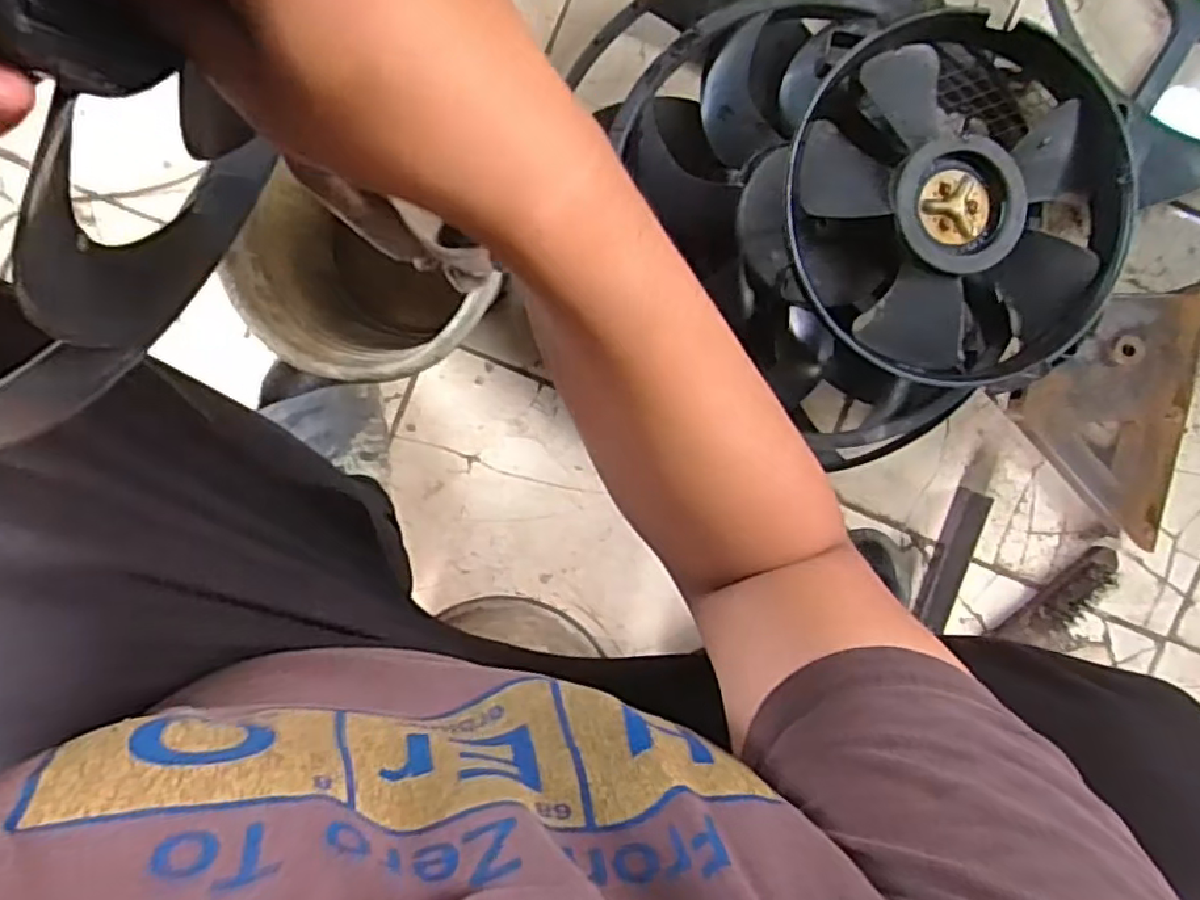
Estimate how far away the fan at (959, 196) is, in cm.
70.6
